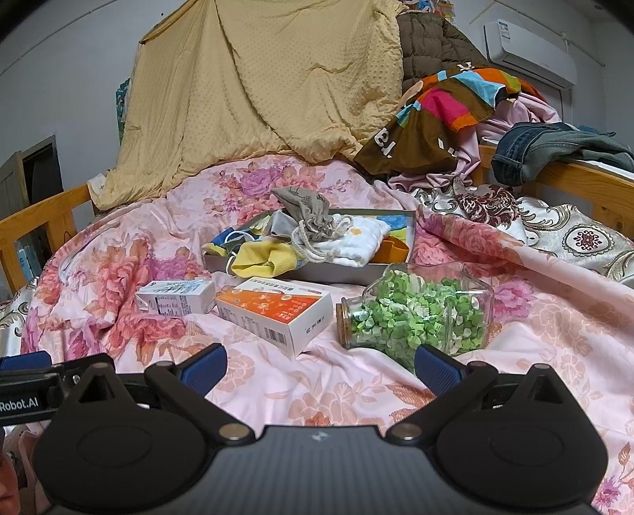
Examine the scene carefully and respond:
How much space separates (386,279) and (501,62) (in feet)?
5.90

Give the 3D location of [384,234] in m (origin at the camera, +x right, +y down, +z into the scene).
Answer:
(0.097, -0.063, 0.444)

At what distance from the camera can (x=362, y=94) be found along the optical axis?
35.11 inches

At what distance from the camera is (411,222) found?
592mm

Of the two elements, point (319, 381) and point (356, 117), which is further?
point (356, 117)

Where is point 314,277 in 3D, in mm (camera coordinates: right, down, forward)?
(-10, 3, 440)

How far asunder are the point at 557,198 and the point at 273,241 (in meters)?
0.52

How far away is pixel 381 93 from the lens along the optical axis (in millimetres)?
832

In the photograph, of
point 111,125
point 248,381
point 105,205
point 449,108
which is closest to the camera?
point 248,381

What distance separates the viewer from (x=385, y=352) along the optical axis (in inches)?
11.67

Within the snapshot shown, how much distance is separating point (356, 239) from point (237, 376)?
0.24m

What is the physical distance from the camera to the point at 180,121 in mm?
955

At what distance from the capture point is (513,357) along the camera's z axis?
0.23 meters

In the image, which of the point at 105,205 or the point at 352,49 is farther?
the point at 352,49

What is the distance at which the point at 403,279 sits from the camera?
338 mm

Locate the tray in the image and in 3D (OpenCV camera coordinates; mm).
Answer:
(317, 273), at (-5, -2, 434)

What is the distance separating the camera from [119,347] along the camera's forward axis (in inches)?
11.47

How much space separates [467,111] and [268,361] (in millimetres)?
728
